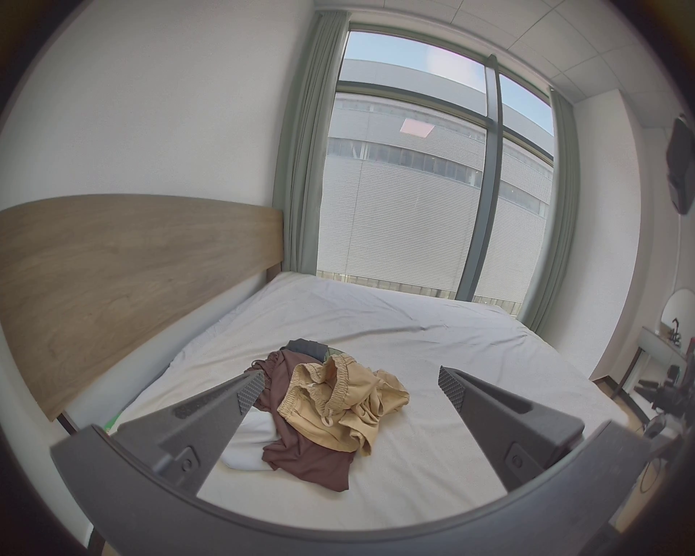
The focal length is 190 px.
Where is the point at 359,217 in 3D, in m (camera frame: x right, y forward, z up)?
(0.098, 1.454, 0.480)

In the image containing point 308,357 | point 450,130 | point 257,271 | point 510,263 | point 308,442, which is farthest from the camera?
point 510,263

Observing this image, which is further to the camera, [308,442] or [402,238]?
[402,238]

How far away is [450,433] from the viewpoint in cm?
37.2

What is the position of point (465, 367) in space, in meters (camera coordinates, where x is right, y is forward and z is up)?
(0.478, 0.638, -0.362)

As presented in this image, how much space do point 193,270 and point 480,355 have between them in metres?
1.233

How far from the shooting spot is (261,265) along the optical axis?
108.7 centimetres

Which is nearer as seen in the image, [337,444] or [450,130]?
[337,444]

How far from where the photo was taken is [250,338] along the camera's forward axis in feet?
2.034

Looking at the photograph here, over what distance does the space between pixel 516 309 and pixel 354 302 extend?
1742 millimetres

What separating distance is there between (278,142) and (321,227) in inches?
28.91

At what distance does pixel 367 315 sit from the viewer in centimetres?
97.3

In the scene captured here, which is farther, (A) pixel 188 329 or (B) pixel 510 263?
(B) pixel 510 263

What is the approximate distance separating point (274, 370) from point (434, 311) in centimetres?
103.2

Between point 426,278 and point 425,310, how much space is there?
500mm

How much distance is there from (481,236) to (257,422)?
180.1 centimetres

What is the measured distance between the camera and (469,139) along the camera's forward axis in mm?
1232

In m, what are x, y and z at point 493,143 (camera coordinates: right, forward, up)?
(1.271, 1.136, 1.165)

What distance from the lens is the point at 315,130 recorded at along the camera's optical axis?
1100mm

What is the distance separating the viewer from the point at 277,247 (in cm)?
129.1

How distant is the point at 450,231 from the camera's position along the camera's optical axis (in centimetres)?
146.2

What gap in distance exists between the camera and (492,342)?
2.737 feet

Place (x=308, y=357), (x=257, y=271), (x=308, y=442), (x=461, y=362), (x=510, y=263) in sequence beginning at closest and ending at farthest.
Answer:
(x=308, y=442), (x=308, y=357), (x=461, y=362), (x=257, y=271), (x=510, y=263)
